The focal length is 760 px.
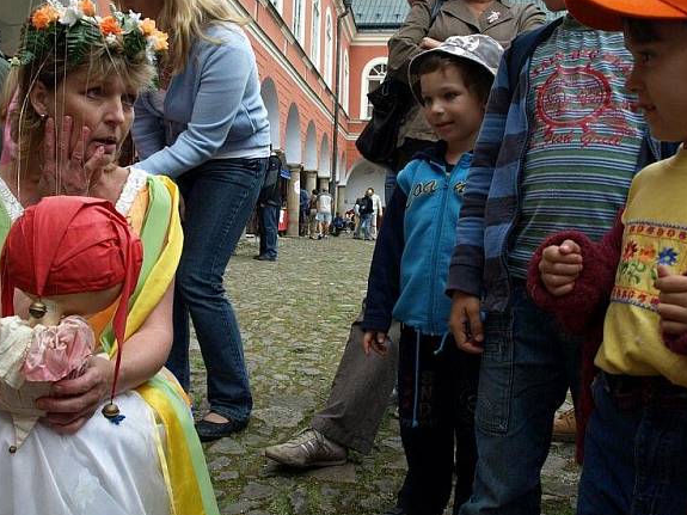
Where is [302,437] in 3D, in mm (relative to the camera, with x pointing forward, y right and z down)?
(2867, -154, 676)

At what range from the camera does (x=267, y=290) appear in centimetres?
779

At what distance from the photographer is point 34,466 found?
53.4 inches

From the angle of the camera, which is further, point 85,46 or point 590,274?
point 85,46

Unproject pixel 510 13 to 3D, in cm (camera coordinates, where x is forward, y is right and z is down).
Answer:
(275, 61, -89)

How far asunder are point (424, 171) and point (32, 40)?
1137 millimetres

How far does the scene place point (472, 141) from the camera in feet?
7.30

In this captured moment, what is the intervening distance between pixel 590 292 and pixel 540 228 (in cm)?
30

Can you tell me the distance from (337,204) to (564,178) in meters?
33.8

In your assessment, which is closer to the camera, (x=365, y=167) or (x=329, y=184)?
(x=329, y=184)

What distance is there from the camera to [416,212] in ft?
7.30

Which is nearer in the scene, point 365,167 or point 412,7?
point 412,7

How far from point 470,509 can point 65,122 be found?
1.32 metres

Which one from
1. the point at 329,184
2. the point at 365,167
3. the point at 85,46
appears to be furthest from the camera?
the point at 365,167

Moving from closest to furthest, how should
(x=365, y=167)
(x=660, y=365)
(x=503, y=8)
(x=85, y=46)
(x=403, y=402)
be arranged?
1. (x=660, y=365)
2. (x=85, y=46)
3. (x=403, y=402)
4. (x=503, y=8)
5. (x=365, y=167)

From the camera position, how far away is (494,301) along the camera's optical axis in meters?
1.77

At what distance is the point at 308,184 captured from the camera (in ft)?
91.7

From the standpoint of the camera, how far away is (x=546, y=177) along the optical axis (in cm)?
172

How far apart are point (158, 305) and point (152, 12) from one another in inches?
56.4

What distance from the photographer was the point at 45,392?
52.3 inches

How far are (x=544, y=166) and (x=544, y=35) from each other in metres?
0.36

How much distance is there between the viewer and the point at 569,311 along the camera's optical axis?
1.48 metres

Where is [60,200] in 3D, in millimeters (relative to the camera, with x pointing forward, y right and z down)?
(1332, -507, -103)
